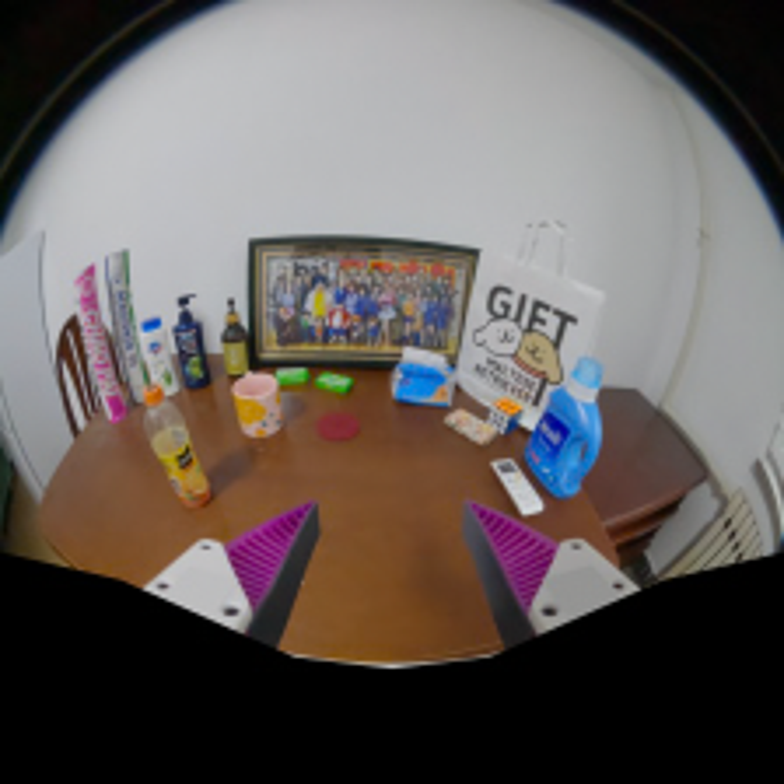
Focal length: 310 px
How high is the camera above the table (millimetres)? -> It's 391 mm up.
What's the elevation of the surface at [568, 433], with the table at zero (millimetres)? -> It's 116 mm up.
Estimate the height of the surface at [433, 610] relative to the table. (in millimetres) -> It's 0 mm up.
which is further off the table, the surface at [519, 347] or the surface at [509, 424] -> It's the surface at [519, 347].
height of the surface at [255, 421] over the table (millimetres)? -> Its height is 44 mm.
